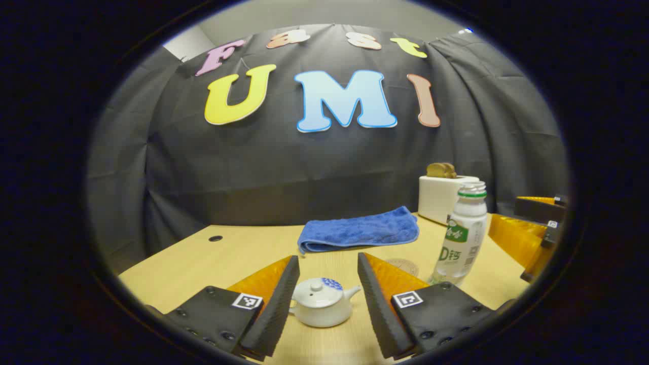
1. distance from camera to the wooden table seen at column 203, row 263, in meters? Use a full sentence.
Relative to the camera, the wooden table seen at column 203, row 263 sits at a depth of 0.288 m.
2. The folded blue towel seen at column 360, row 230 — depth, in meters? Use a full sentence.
From the viewpoint of this photo, the folded blue towel seen at column 360, row 230 is 0.423 m away.
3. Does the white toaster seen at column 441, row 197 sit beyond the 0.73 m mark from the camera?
No
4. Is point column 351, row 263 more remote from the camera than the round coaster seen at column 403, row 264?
Yes
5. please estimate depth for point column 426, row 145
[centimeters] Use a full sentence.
The distance between the lens and point column 426, row 145 is 54.3 cm.
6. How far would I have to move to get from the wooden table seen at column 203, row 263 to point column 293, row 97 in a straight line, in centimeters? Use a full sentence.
The distance separating the wooden table seen at column 203, row 263 and point column 293, row 97 is roughly 72.9 cm.
